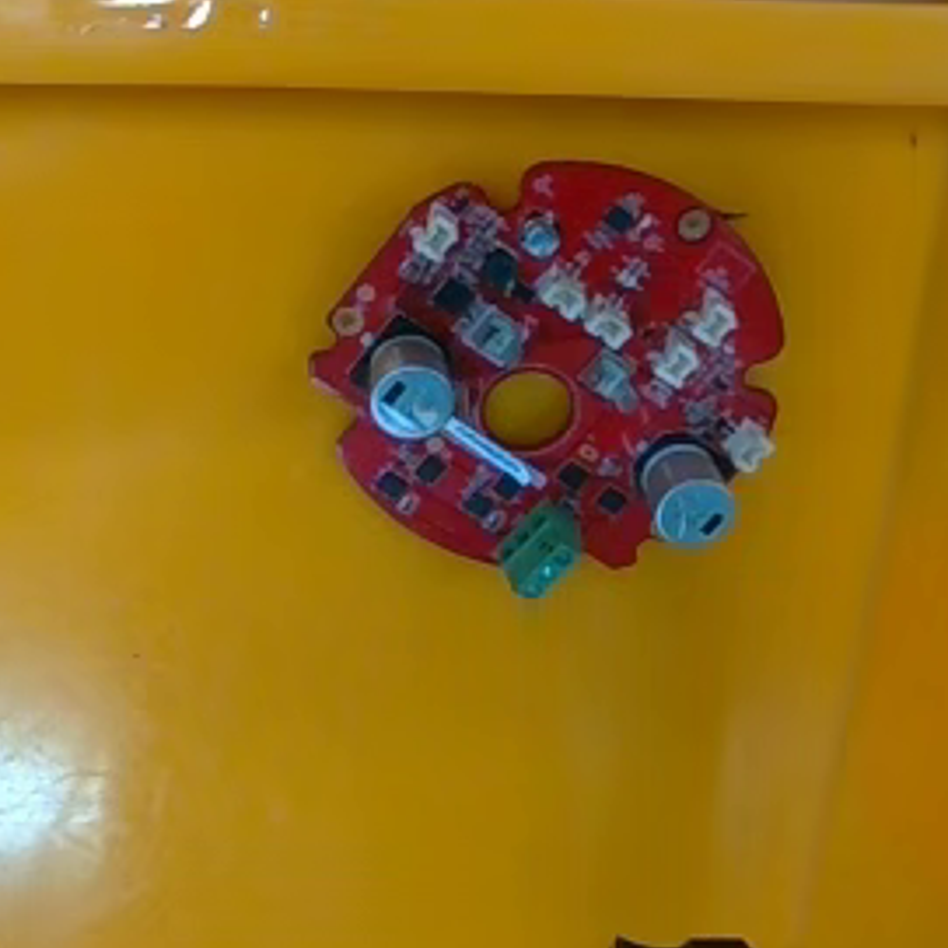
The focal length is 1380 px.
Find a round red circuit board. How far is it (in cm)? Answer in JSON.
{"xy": [641, 309], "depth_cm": 27.1}
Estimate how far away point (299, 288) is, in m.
0.278
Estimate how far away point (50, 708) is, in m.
0.305
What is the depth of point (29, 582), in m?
0.295
